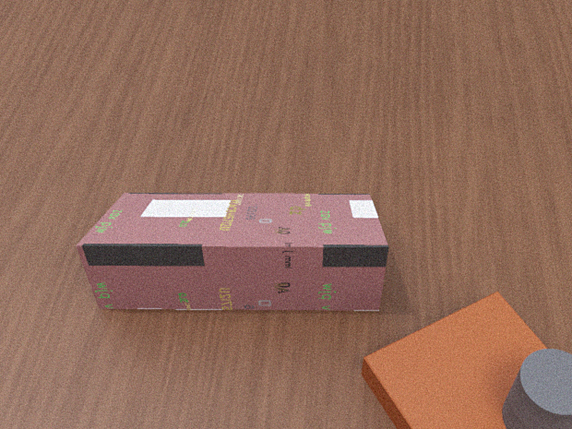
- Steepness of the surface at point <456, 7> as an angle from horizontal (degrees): 0°
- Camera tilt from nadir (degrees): 41°
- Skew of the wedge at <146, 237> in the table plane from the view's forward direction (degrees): 88°
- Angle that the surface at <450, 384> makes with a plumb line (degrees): 90°
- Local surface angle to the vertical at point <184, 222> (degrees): 57°
